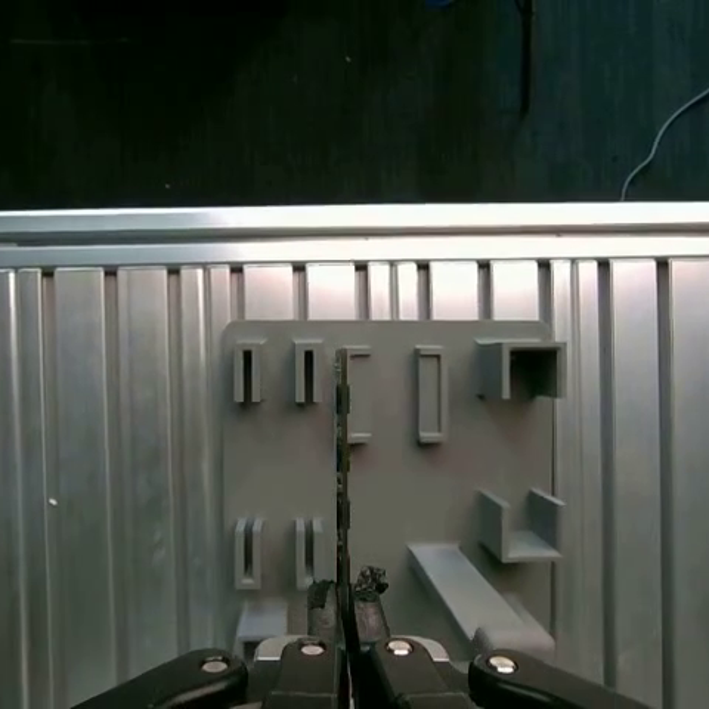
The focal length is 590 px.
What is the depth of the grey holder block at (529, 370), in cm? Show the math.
Actual size ~ 4.9 cm
Edge pixels: (479, 370), (564, 370)
Size in the image = 564 - 479 = 85 px
Depth = focal length * actual size / size in the image = 590 * 4.9 / 85 = 34.0 cm
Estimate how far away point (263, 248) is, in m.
0.369
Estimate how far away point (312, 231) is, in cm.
37.0
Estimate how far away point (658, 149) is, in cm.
122.5
